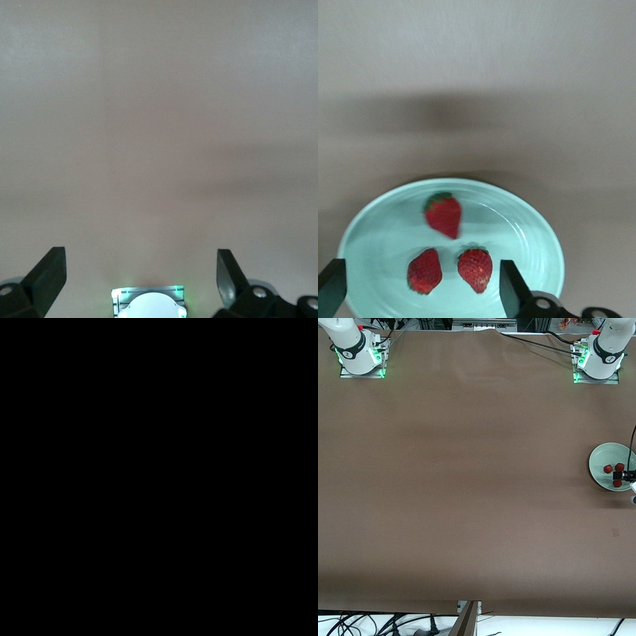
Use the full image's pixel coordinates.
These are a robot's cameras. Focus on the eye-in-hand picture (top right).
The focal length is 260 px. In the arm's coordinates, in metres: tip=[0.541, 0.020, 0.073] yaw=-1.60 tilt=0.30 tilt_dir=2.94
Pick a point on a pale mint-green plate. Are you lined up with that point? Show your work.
Pale mint-green plate: at (378, 238)
Going straight down, the gripper lands at: (431, 215)
Offset right in the picture ≈ -0.051 m
Offset up in the picture ≈ -0.032 m
Picture right, in the arm's axes = (cos(yaw), sin(yaw)) = (cos(-1.60), sin(-1.60)) = (-0.029, -1.000)
Picture up, in the arm's axes = (-sin(yaw), cos(yaw)) = (1.000, -0.029)
Move = offset right × picture right + offset up × picture up = -0.051 × (-0.029, -1.000) + (-0.032) × (1.000, -0.029) = (-0.031, 0.052) m
New position = tip + move = (0.541, 0.020) + (-0.031, 0.052) = (0.510, 0.072) m
Length of the move = √((-0.031)² + 0.052²) = 0.061 m
Lined up (within 0.02 m)? 0.061 ≥ 0.02, so no
